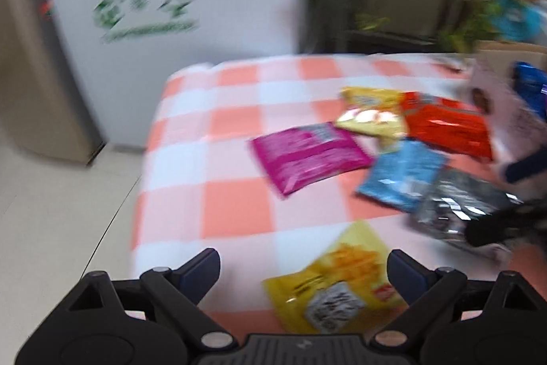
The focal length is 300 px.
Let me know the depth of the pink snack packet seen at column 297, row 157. 24.4 centimetres
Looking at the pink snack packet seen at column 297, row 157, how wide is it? 8.4 centimetres
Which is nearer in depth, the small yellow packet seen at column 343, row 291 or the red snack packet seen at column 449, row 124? The small yellow packet
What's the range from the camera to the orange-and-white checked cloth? 23.5 centimetres
